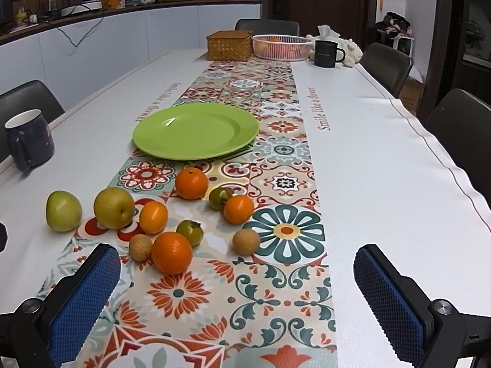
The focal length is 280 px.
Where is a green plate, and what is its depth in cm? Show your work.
Pixel: (201, 129)
Edge pixels: (133, 136), (258, 126)
Apparent size = √((258 − 133)² + (136 − 126)²) = 125 px
Actual size ≈ 21.8 cm
Distance from the camera = focal length × actual size / apparent size = 280 × 21.8 / 125 = 48.8 cm
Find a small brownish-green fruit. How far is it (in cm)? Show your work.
Pixel: (247, 242)
Edge pixels: (232, 242), (260, 242)
Apparent size = 260 − 232 = 28 px
Actual size ≈ 2.8 cm
Distance from the camera = focal length × actual size / apparent size = 280 × 2.8 / 28 = 28.0 cm
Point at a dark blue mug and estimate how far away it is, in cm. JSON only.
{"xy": [27, 132], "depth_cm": 38.7}
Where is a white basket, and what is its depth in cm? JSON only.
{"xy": [273, 47], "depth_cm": 104.6}
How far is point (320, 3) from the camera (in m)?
2.186
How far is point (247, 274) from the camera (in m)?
0.261
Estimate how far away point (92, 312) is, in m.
0.080
